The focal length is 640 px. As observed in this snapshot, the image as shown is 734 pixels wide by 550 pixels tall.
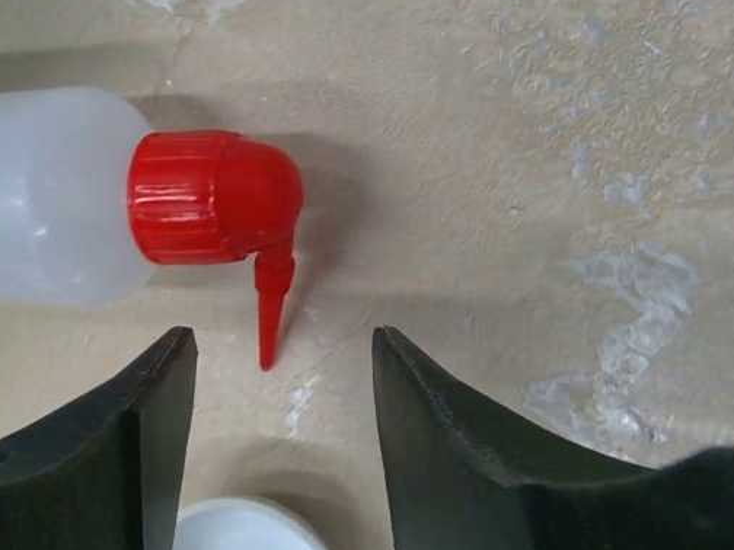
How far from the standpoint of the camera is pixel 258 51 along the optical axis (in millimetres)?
176

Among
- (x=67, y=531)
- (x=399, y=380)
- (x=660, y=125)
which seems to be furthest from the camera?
(x=660, y=125)

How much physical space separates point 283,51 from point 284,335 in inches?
3.25

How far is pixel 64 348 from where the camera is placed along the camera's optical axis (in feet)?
0.680

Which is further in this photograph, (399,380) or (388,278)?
(388,278)

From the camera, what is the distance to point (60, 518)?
5.8 centimetres

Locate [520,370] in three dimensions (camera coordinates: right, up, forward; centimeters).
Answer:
(4.1, -2.6, 18.0)

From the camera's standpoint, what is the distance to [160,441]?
0.339ft

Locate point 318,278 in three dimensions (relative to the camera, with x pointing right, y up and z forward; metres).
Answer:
(-0.015, -0.001, 0.186)

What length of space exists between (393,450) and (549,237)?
0.261 ft

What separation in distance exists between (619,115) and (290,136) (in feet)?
0.279

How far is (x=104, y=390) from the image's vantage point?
99mm

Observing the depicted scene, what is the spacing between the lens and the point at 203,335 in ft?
0.644

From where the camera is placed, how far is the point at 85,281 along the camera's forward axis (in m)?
0.154

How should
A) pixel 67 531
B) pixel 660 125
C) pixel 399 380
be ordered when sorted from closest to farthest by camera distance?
pixel 67 531 → pixel 399 380 → pixel 660 125

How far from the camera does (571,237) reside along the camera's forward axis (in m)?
0.171

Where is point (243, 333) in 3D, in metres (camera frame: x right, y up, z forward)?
(-0.039, -0.018, 0.194)

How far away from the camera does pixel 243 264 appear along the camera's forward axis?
0.189m

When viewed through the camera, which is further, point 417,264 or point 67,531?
point 417,264

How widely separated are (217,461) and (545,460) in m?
0.152

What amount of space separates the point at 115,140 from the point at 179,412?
0.224 feet

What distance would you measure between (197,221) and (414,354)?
58 millimetres

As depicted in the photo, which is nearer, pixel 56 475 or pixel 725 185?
pixel 56 475
